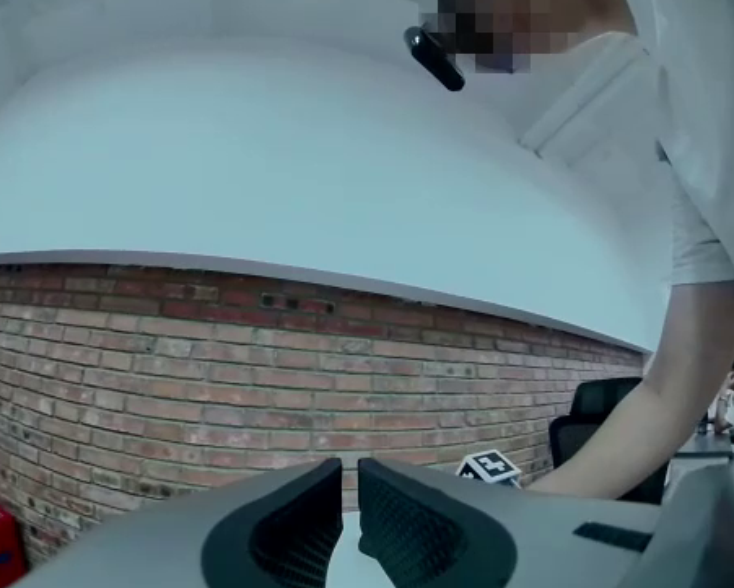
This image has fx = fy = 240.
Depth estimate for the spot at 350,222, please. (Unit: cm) It's about 75 cm away.
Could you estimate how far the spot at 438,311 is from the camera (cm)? 91 cm, roughly.
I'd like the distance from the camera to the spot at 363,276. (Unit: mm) I'd estimate 695 mm.
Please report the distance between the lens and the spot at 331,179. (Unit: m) Somewhere near 0.80 m.
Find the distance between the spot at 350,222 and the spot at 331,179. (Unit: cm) approx 18 cm
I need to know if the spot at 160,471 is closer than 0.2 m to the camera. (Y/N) N
